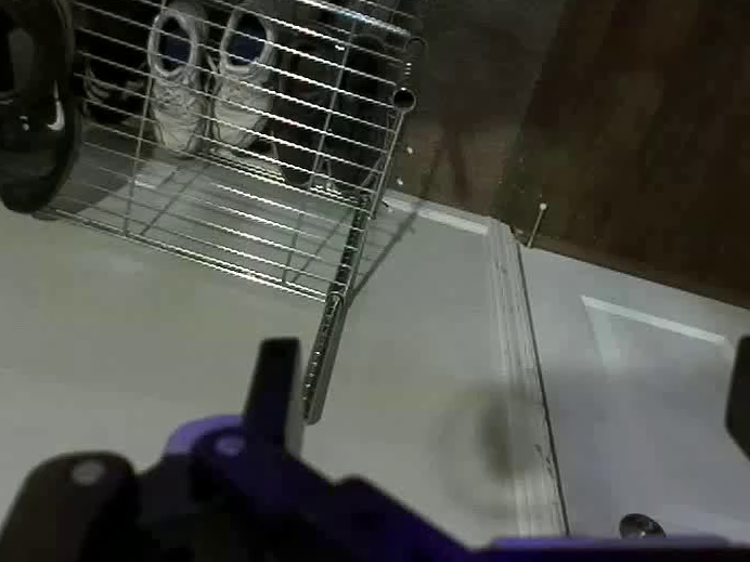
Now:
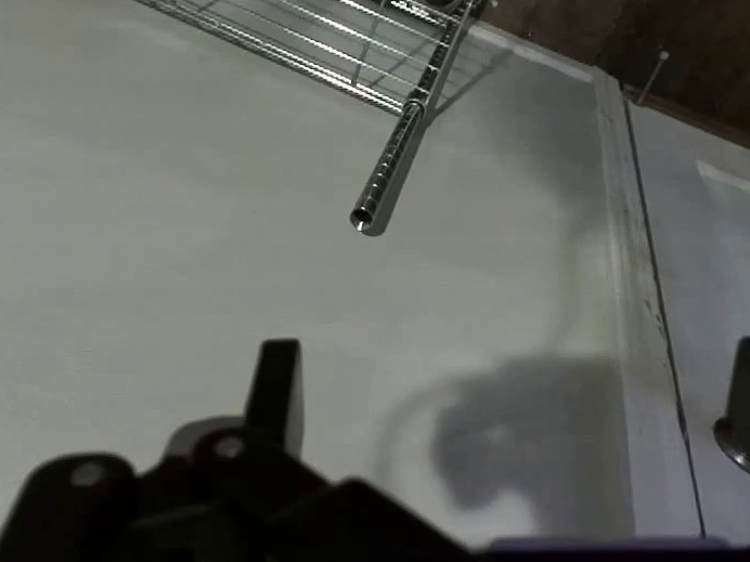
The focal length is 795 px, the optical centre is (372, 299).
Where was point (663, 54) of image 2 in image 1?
[542, 205]
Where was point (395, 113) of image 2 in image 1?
[321, 302]
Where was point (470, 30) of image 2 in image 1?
[381, 200]
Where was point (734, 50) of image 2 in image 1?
[601, 194]
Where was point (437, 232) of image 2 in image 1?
[363, 410]
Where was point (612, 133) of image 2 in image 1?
[506, 283]
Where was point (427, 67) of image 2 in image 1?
[345, 247]
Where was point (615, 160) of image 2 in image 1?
[509, 310]
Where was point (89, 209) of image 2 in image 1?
[81, 444]
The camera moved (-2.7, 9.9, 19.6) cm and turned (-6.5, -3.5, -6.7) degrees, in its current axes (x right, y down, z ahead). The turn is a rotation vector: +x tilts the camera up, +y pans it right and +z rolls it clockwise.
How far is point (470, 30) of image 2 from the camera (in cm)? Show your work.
In image 1: (381, 200)
Lens distortion: small
Corrected for the turn = (381, 200) rotated by (6.5, 3.5, 6.7) degrees = (447, 111)
Parallax in y = 111 − 30 = 81 px
Pixels from centre = 111 − 299 = -188 px
Depth = (focal length × move down − pixels from centre × move ahead) / parallax = (795 × 9.9 − (-188) × 19.6) / 81 = (7870.5 − (-3684.8)) / 81 = 11555.3 / 81 = 142.7 cm
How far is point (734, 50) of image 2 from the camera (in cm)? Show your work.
In image 1: (601, 194)
Lens distortion: small
Corrected for the turn = (601, 194) rotated by (6.5, 3.5, 6.7) degrees = (676, 129)
Parallax in y = 129 − 50 = 79 px
Pixels from centre = 129 − 299 = -170 px
Depth = (focal length × move down − pixels from centre × move ahead) / parallax = (795 × 9.9 − (-170) × 19.6) / 79 = (7870.5 − (-3332)) / 79 = 11202.5 / 79 = 141.8 cm
